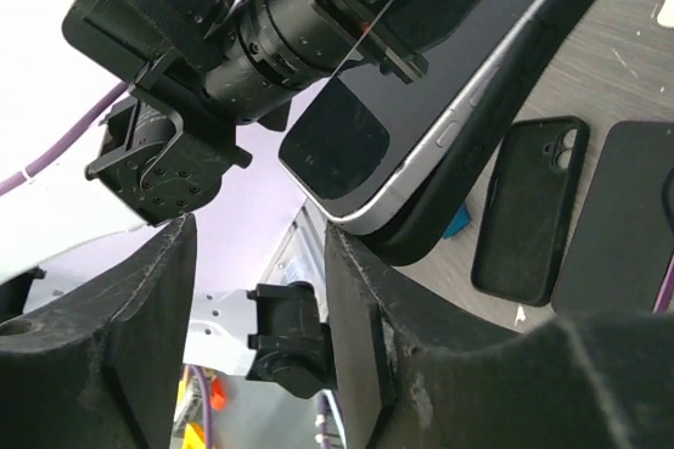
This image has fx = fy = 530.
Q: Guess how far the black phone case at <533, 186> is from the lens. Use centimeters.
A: 42.4 centimeters.
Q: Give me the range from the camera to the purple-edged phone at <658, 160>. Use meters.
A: 0.338 meters.
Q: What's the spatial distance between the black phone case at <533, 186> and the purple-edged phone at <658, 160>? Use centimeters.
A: 9.6 centimeters.
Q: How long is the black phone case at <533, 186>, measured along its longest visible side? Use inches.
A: 5.9 inches.
